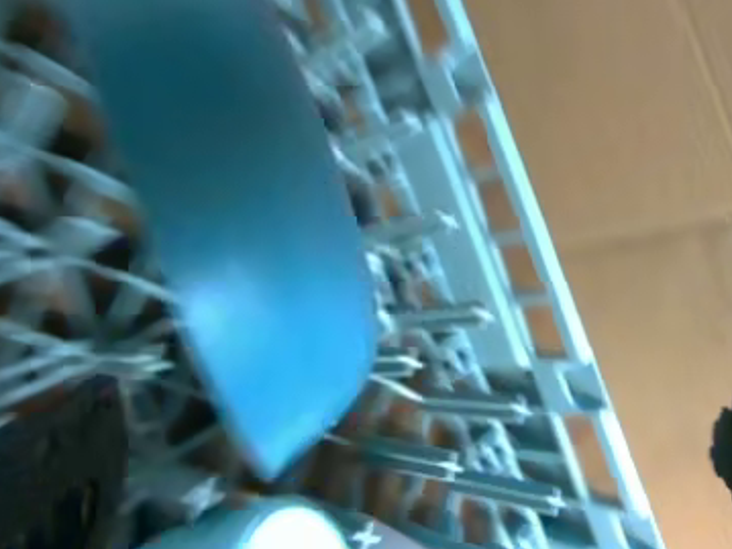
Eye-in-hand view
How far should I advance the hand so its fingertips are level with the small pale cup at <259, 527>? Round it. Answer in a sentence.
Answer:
Moving straight along its axis, the tool tip reaches the level of the small pale cup at <259, 527> after 0.09 metres.
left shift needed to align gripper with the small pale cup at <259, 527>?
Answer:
yes
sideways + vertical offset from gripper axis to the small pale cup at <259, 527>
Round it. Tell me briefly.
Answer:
Move 0.06 metres left and 0.13 metres down.
